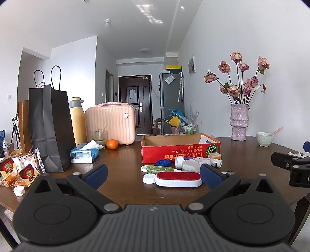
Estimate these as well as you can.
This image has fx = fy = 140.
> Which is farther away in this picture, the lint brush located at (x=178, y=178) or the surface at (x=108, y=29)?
The surface at (x=108, y=29) is deeper.
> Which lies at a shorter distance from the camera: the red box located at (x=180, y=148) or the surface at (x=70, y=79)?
The red box located at (x=180, y=148) is nearer.
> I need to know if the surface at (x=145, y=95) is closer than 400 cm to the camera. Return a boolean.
false
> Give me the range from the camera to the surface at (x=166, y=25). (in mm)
The camera is 2442 mm from the surface at (x=166, y=25).
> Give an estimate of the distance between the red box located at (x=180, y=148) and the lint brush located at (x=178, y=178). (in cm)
It comes to 19.3 cm.
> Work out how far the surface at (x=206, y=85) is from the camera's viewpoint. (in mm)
Estimated at 1957 mm.
